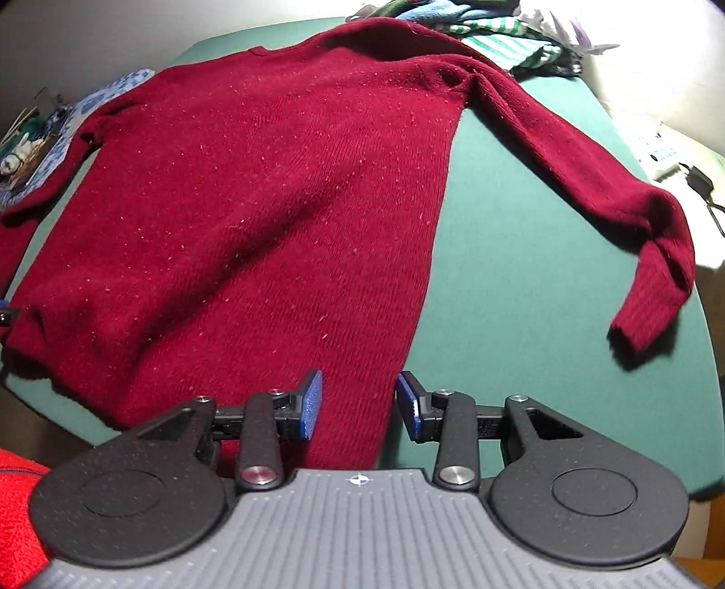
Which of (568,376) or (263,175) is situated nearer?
(568,376)

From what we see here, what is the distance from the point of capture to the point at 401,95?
0.32m

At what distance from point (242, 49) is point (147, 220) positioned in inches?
17.32

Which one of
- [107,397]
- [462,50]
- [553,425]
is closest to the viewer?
[553,425]

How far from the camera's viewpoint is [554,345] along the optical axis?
0.620 feet

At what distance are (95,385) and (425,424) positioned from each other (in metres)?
0.22

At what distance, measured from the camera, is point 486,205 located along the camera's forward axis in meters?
0.25

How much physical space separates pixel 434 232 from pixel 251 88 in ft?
1.04

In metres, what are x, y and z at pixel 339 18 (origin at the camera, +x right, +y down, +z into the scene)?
(-0.038, -0.569, 0.524)

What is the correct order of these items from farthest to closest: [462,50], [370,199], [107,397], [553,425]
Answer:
[462,50] > [370,199] > [107,397] > [553,425]

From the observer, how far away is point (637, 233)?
0.22 m

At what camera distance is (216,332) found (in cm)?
20.1

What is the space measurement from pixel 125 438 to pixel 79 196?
16.20 inches

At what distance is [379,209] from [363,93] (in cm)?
17.7

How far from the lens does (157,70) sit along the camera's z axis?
0.66 m

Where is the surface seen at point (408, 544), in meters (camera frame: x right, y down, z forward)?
(0.008, 0.038, 0.041)

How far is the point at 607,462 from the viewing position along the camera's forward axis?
0.05 metres

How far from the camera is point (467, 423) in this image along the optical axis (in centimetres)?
8.1

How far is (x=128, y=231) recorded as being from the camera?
10.21 inches

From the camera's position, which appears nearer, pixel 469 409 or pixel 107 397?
pixel 469 409

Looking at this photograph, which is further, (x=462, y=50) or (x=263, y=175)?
(x=462, y=50)

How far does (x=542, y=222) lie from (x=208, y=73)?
513 millimetres

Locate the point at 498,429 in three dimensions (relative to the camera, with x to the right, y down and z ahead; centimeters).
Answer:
(4.3, 4.1, 9.1)
